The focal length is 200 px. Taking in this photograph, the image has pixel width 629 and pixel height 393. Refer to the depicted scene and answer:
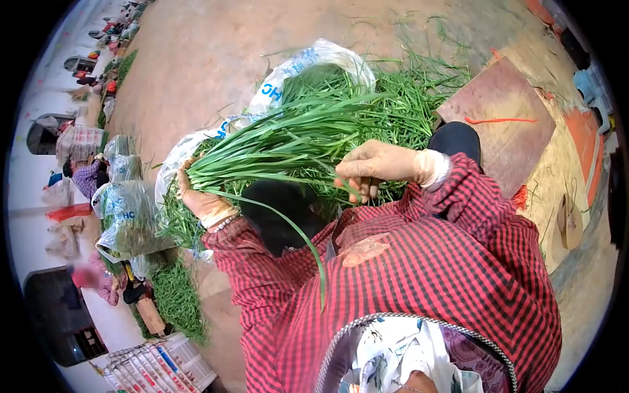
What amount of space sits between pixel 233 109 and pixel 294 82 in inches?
19.40

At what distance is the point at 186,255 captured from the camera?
122.2cm

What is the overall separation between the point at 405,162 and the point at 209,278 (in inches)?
54.16

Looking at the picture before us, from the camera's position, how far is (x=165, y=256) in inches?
53.89

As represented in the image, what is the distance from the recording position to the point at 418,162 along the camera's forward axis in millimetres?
242

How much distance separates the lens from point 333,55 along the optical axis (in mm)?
611

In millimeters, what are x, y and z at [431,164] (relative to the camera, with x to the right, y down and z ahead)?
(154, -46, 236)

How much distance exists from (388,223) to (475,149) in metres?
0.238

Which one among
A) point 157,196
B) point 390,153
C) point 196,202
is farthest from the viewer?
point 157,196

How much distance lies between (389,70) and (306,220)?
0.797 meters

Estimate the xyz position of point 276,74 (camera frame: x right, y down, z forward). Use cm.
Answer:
(-15.1, -46.7, 64.0)

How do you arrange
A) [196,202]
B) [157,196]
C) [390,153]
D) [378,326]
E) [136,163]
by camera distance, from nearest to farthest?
[378,326] → [390,153] → [196,202] → [157,196] → [136,163]

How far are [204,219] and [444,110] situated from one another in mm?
597

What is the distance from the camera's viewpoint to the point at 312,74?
71.7 centimetres

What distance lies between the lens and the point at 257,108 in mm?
681

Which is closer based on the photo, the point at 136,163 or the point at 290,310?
the point at 290,310

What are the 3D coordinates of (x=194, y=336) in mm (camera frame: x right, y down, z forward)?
(-1150, 1287, 1293)

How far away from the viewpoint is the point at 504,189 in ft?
1.185

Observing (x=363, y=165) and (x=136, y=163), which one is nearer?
(x=363, y=165)

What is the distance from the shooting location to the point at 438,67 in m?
0.655

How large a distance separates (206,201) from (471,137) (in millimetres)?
509

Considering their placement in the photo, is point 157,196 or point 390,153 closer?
point 390,153

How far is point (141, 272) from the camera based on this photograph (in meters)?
1.146
